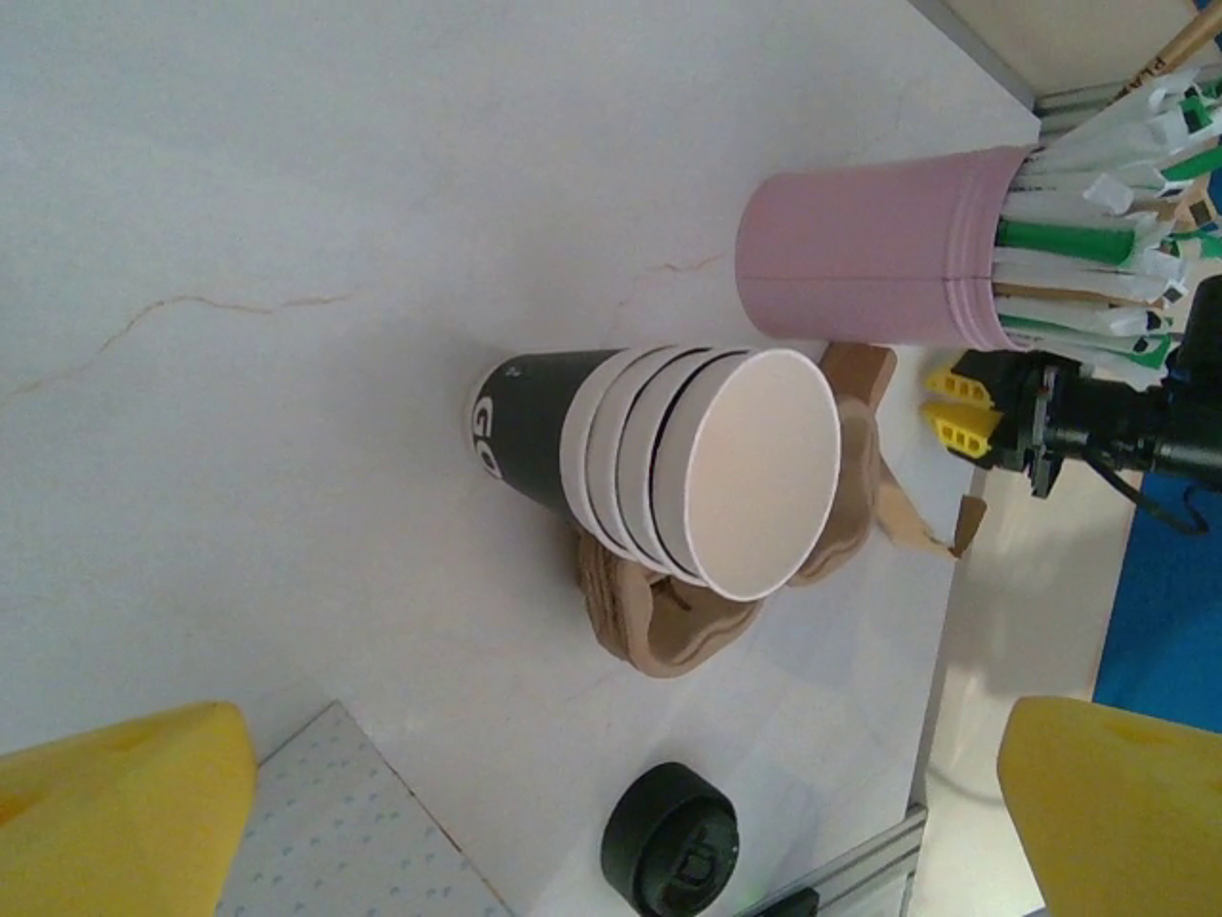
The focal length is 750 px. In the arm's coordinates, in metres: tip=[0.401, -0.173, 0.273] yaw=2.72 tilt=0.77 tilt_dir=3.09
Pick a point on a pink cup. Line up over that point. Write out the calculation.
Pink cup: at (863, 253)
Where the gripper would land: (174, 460)
Error right in the picture ≈ 0.313 m
Error up in the picture ≈ 0.079 m
Picture right, in the arm's axes = (cos(yaw), sin(yaw)) = (cos(2.72), sin(2.72)) = (-0.912, 0.409)
Picture up, in the arm's axes = (-sin(yaw), cos(yaw)) = (-0.409, -0.912)
Move = error right × picture right + error up × picture up = 0.313 × (-0.912, 0.409) + 0.079 × (-0.409, -0.912) = (-0.318, 0.056) m
New position = tip + move = (0.401, -0.173) + (-0.318, 0.056) = (0.083, -0.117) m
Distance to move = √((-0.318)² + 0.056²) = 0.323 m
Lined up before the move (within 0.02 m)? 0.323 ≥ 0.02, so no
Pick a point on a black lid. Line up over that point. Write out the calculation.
Black lid: at (673, 830)
Where the gripper would land: (174, 460)
Error right in the picture ≈ 0.233 m
Error up in the picture ≈ -0.259 m
Picture right, in the arm's axes = (cos(yaw), sin(yaw)) = (cos(2.72), sin(2.72)) = (-0.912, 0.409)
Picture up, in the arm's axes = (-sin(yaw), cos(yaw)) = (-0.409, -0.912)
Move = error right × picture right + error up × picture up = 0.233 × (-0.912, 0.409) + (-0.259) × (-0.409, -0.912) = (-0.107, 0.332) m
New position = tip + move = (0.401, -0.173) + (-0.107, 0.332) = (0.294, 0.159) m
Distance to move = √((-0.107)² + 0.332²) = 0.349 m
Lined up before the move (within 0.02 m)? 0.349 ≥ 0.02, so no
